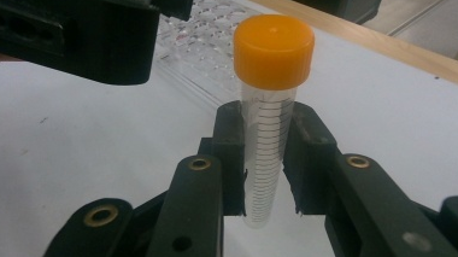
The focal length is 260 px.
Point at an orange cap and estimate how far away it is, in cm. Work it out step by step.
Location: (274, 39)
Endpoints: (234, 52), (311, 52)
Apparent size = 311 - 234 = 77 px
True size ≈ 1.8 cm
Distance = focal length * true size / apparent size = 260 * 1.8 / 77 = 6.1 cm
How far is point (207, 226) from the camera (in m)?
0.051
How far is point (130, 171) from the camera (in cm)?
22.2
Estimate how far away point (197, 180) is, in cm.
6.4
